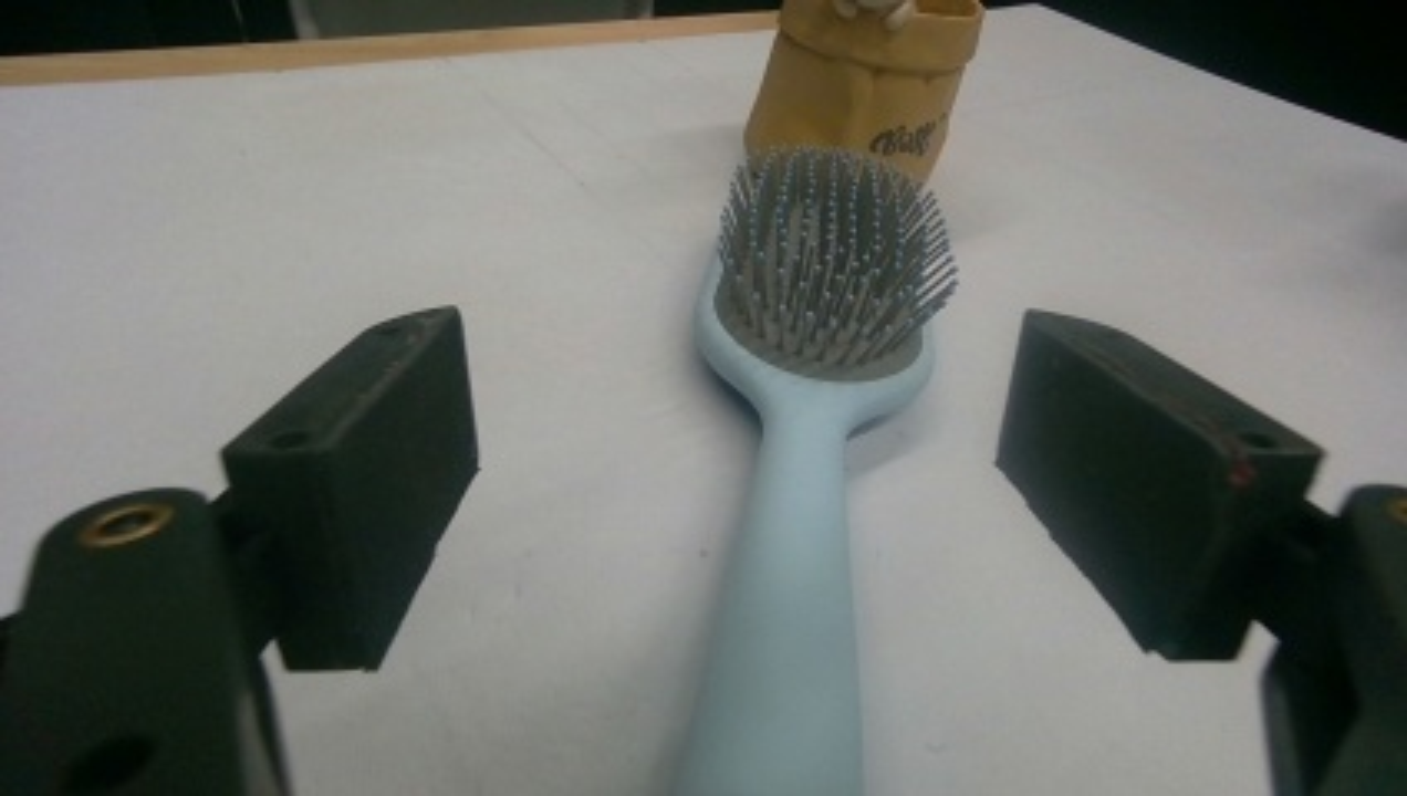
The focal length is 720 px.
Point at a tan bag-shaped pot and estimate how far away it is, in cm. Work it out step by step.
Position in the image: (857, 91)
Edges: (771, 59), (957, 92)
Apparent size = √((957 − 771)² + (92 − 59)²) = 189 px
Real size ≈ 7.4 cm
Depth = focal length × real size / apparent size = 720 × 7.4 / 189 = 28.2 cm
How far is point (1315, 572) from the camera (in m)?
0.07
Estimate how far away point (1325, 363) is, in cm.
26.3
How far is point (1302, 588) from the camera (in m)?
0.07
